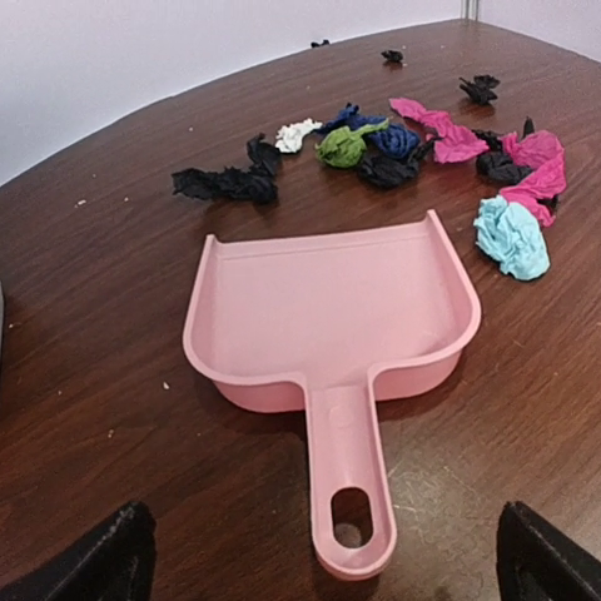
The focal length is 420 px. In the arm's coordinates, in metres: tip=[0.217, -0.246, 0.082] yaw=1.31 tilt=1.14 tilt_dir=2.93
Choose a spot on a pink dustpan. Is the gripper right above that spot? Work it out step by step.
Pink dustpan: at (333, 324)
Going straight down, the gripper lands at: (335, 550)
Offset right in the picture: about -0.003 m
Offset up in the picture: about 0.120 m
Picture right, in the arm's axes = (cos(yaw), sin(yaw)) = (cos(1.31), sin(1.31)) = (0.258, 0.966)
Picture up, in the arm's axes = (-sin(yaw), cos(yaw)) = (-0.966, 0.258)
Move = offset right * picture right + offset up * picture up = -0.003 * (0.258, 0.966) + 0.120 * (-0.966, 0.258) = (-0.117, 0.028) m
Goal = tip + move = (0.217, -0.246) + (-0.117, 0.028) = (0.100, -0.218) m
Distance to move = sqrt((-0.117)^2 + 0.028^2) = 0.120 m
Lined up (within 0.02 m)? 0.120 >= 0.02, so no
